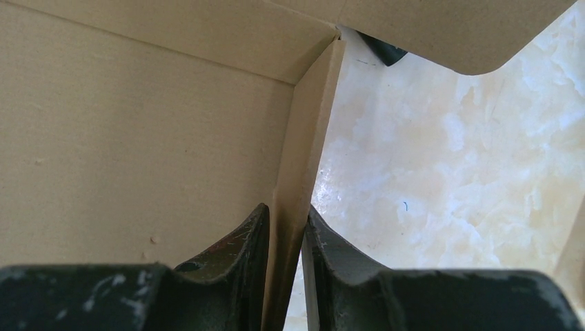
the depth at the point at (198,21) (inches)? Looks like 5.2 inches.
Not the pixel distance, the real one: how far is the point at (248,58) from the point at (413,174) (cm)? Close to 12.4 centimeters.
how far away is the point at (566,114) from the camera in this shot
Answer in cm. That's 20.1 centimeters.
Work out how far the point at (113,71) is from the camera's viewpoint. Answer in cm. Depth: 15.8 centimeters.
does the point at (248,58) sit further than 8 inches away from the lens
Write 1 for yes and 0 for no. 0
